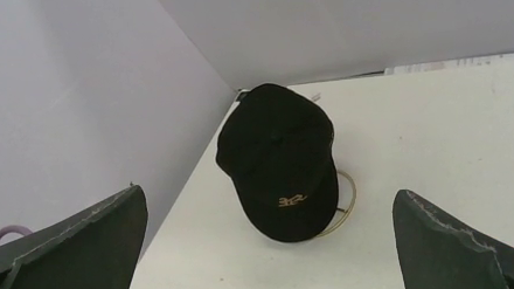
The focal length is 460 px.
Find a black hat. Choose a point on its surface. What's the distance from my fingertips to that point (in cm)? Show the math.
Where the fingertips would meet: at (268, 200), depth ~ 14.9 cm
Black hat: at (276, 137), depth ~ 64.3 cm
Forward = object depth - fingertip depth = 64.3 - 14.9 = 49.4 cm
Right of the fingertips ~ -1.0 cm
Down from the fingertips ~ -3.4 cm
Total distance = sqrt(forward**2 + right**2 + down**2) = sqrt(49.4**2 + (-1.0)**2 + (-3.4)**2) = 49.5 cm
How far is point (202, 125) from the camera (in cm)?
117.7
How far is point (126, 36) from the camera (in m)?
1.006
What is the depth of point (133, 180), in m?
1.025
